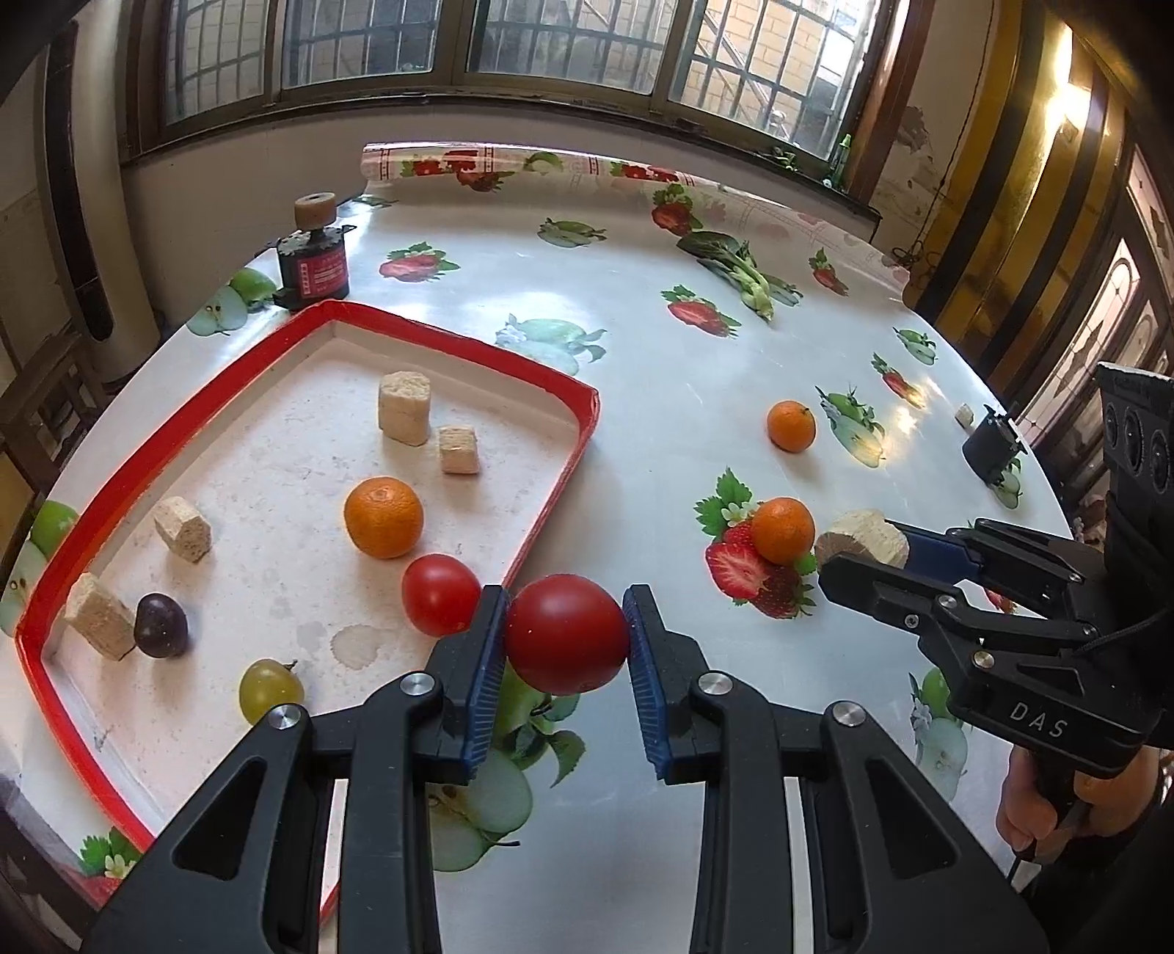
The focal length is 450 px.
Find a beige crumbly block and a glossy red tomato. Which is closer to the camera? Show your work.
Beige crumbly block: at (405, 392), depth ≈ 21.2 cm
Glossy red tomato: at (564, 627), depth ≈ 10.3 cm
Comparison: 10.3 < 21.2
Closer to the camera: glossy red tomato
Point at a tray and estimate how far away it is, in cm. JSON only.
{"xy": [271, 448], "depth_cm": 21.3}
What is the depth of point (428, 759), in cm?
6.4
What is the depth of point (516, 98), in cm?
90.9
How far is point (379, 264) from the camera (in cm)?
36.5
